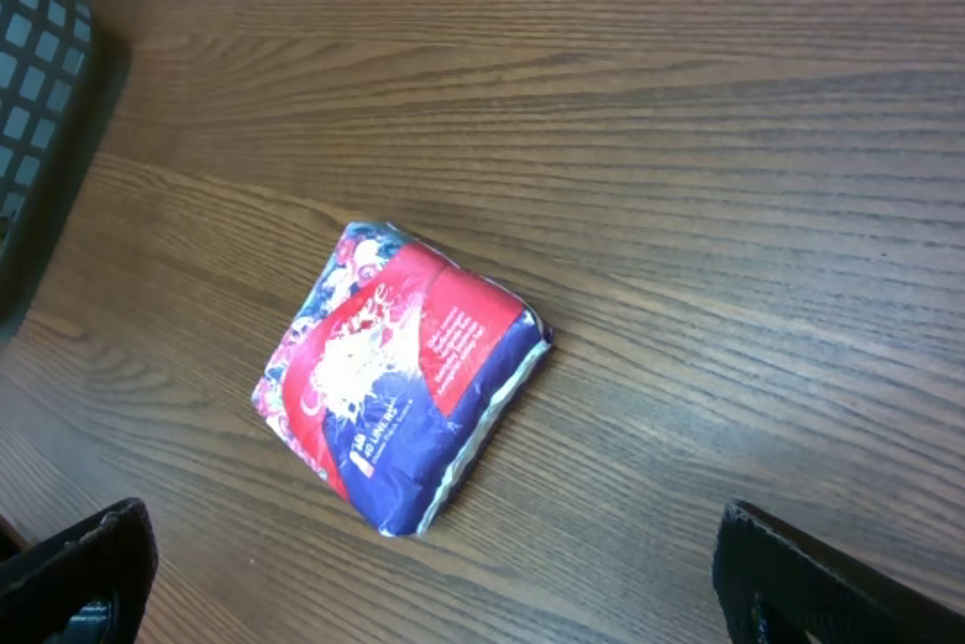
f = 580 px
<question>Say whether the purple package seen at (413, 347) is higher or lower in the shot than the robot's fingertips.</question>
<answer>higher</answer>
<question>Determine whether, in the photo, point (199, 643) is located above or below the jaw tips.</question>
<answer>below</answer>
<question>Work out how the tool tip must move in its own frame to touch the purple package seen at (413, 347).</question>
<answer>left: 1.0 cm; down: 5.9 cm; forward: 18.1 cm</answer>
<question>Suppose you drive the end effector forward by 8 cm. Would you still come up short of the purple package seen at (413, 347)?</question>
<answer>yes</answer>
